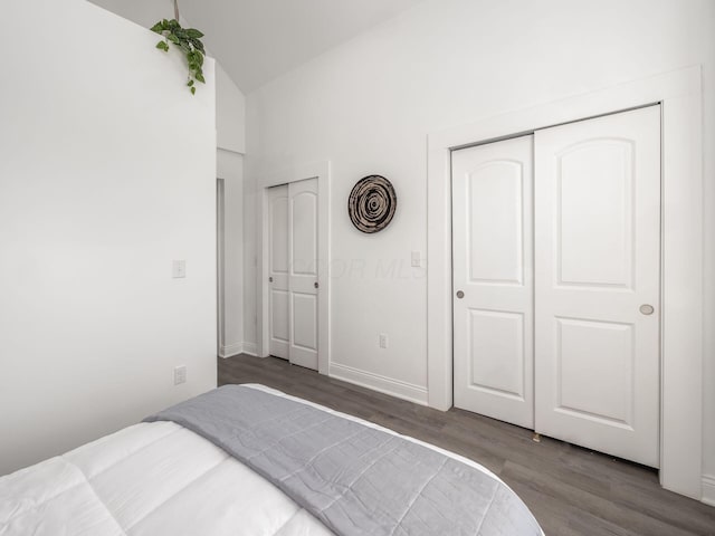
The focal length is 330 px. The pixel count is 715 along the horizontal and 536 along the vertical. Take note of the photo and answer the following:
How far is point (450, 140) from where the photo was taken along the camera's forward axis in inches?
90.7

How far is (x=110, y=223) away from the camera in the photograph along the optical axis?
1794 millimetres

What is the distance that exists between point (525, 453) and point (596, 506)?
1.34 ft

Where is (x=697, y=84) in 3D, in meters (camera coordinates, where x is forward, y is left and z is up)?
(1.54, -1.61, 0.87)

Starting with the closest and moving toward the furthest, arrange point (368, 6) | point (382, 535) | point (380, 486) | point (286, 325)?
point (382, 535) < point (380, 486) < point (368, 6) < point (286, 325)

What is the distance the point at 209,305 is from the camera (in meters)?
2.26

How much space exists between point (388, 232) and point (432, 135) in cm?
79

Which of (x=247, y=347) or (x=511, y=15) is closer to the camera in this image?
(x=511, y=15)

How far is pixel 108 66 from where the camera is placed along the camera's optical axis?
5.88ft

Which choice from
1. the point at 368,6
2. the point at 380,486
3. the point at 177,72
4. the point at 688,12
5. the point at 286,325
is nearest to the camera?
the point at 380,486

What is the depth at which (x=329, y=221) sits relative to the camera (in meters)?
3.03

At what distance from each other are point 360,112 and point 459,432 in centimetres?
257

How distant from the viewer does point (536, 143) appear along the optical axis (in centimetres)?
201

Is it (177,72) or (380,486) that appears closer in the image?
(380,486)

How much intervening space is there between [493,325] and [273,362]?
7.53ft

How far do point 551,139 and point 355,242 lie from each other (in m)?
1.59

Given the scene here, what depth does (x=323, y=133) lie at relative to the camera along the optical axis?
3051 mm

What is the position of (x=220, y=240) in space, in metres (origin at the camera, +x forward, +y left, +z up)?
(3.71, 1.56, 0.31)

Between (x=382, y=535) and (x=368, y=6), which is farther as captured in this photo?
(x=368, y=6)

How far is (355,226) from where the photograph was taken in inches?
111

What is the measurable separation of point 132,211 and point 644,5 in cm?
296

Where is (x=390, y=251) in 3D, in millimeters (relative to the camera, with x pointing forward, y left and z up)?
(2654, -268, 132)

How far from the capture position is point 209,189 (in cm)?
223
